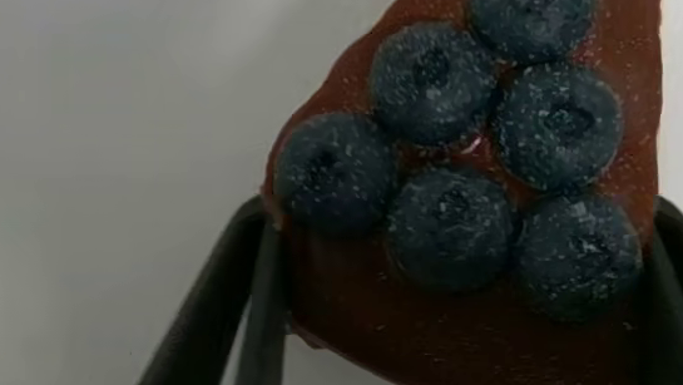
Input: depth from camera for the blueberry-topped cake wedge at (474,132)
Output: 11.6 cm or so.
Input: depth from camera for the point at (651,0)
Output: 11.7 cm or so.
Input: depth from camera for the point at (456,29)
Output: 11.7 cm or so.
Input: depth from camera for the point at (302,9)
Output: 15.9 cm or so.
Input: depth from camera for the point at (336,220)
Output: 11.5 cm or so.
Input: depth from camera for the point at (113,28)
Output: 16.3 cm or so.
